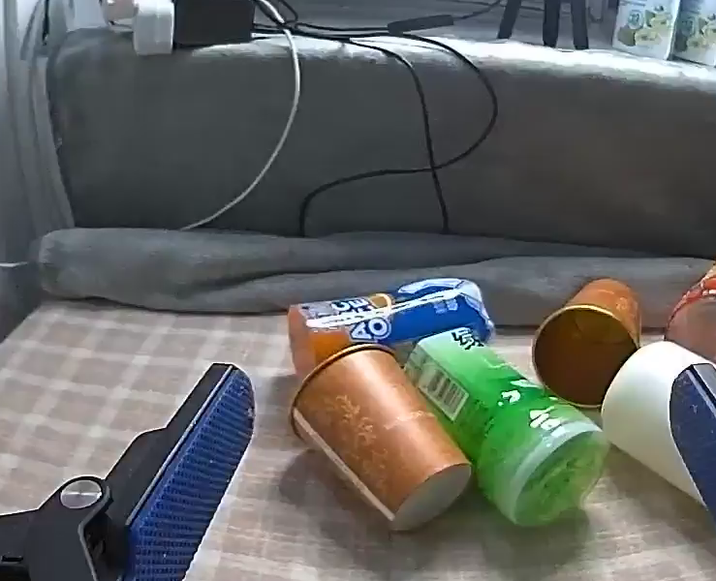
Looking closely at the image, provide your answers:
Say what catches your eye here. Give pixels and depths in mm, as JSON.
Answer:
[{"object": "green bottle", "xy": [522, 436], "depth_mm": 276}, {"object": "white cup", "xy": [643, 416], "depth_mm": 295}]

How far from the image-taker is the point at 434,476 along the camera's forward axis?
27.1cm

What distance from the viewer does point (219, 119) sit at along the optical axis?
454 millimetres

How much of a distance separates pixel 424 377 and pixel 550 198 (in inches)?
8.06

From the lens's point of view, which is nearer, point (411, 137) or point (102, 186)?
point (411, 137)

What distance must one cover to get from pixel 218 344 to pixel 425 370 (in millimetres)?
173

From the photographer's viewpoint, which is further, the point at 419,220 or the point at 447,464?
the point at 419,220

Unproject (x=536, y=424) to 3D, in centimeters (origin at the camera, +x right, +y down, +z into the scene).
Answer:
(8.5, 6.7, 27.8)

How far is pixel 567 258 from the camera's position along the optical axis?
45.3cm

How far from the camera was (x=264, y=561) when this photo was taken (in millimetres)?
279

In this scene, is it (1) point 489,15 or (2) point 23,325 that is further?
(1) point 489,15

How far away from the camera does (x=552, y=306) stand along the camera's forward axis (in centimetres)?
44.0

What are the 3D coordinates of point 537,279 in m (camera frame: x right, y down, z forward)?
(0.135, -0.007, 0.439)

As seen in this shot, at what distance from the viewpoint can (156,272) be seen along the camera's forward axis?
46.2 cm

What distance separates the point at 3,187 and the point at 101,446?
0.288 meters

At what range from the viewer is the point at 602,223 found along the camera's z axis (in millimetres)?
460

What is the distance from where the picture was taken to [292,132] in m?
0.452

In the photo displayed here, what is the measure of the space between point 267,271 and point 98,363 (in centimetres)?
15.2
